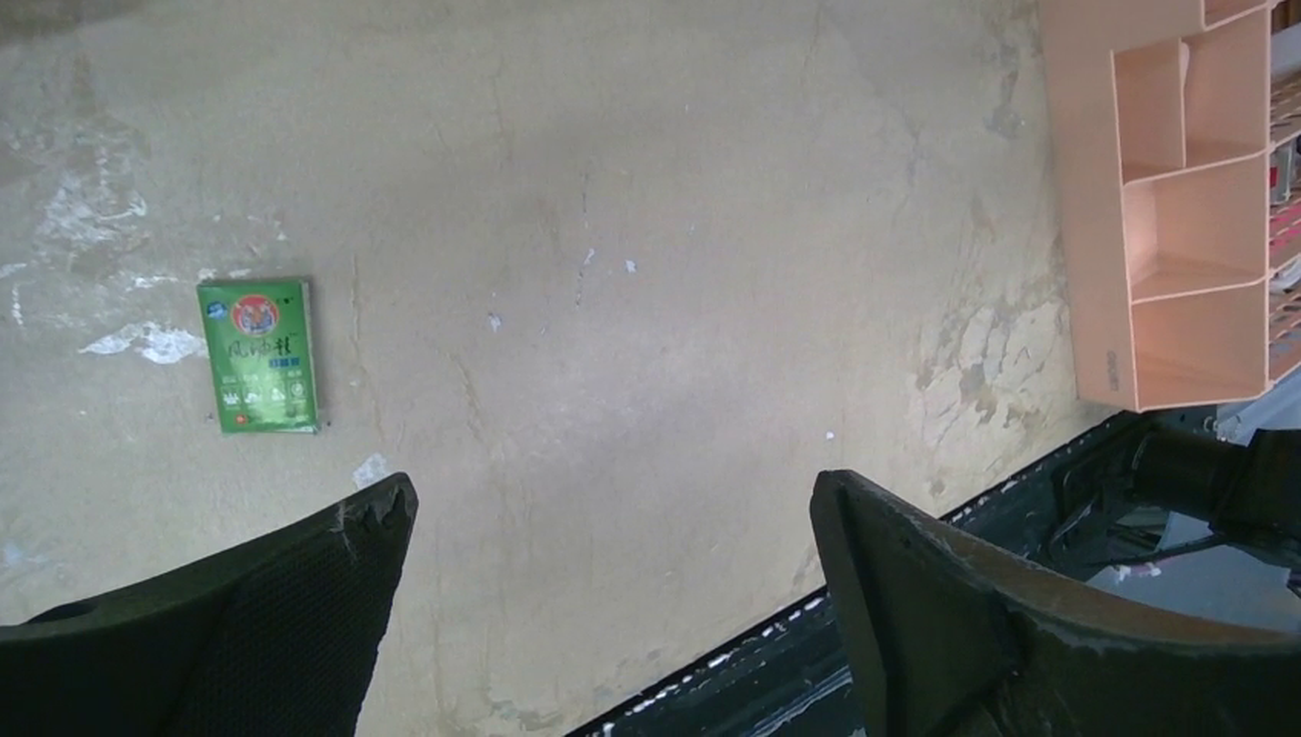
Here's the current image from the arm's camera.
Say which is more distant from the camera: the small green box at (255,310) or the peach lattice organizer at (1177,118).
The peach lattice organizer.
